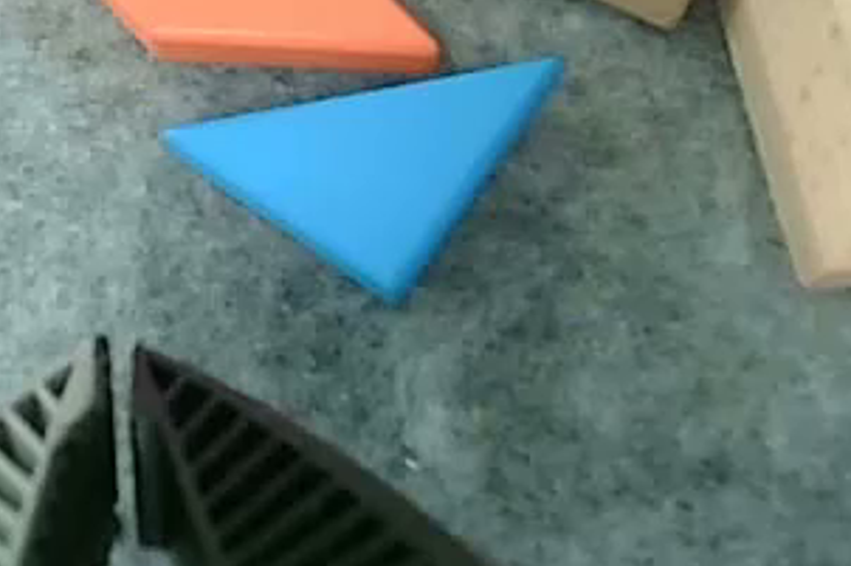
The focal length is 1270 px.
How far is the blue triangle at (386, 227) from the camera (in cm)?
14.7
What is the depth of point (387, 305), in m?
0.153
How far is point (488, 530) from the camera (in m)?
0.145
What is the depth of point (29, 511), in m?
0.099
